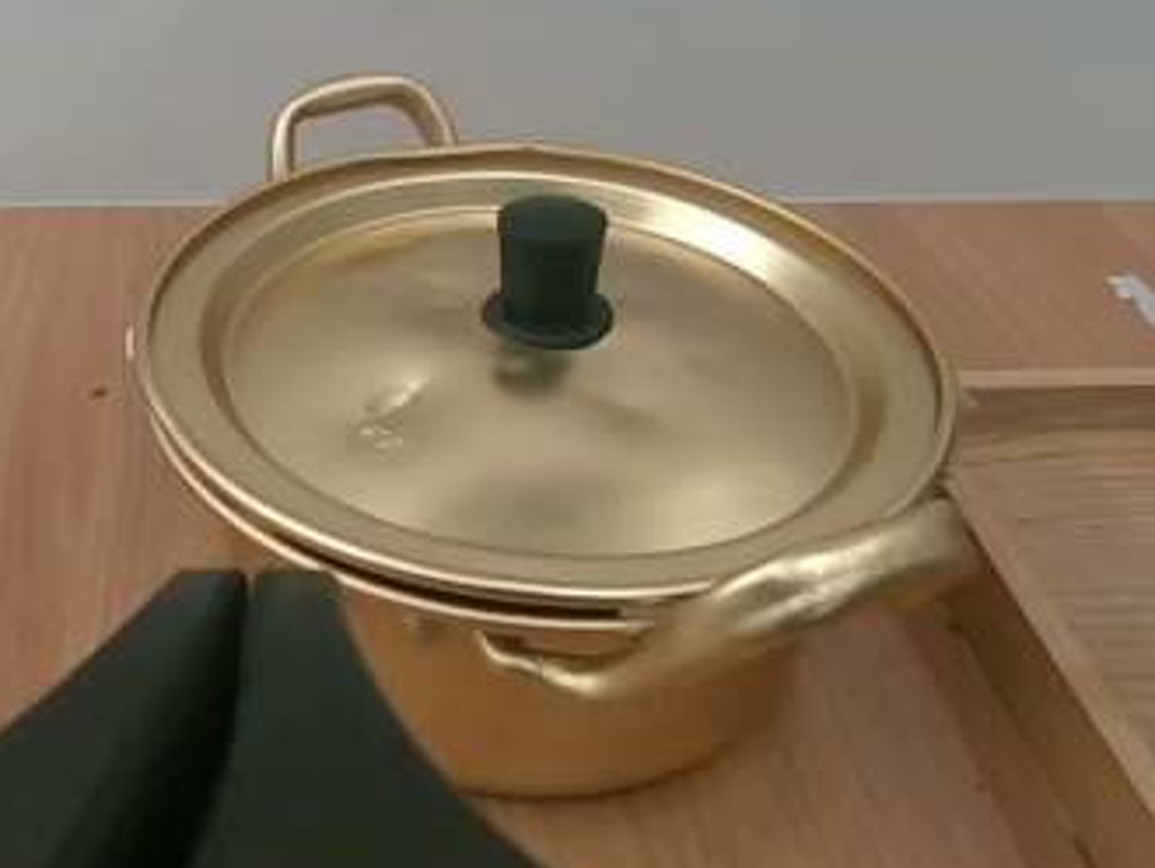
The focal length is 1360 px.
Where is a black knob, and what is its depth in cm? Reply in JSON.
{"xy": [544, 267], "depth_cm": 27.2}
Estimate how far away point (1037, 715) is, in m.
0.284
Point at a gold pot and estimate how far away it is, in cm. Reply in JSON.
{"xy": [530, 470], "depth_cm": 25.2}
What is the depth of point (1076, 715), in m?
0.270
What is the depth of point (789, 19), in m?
0.471
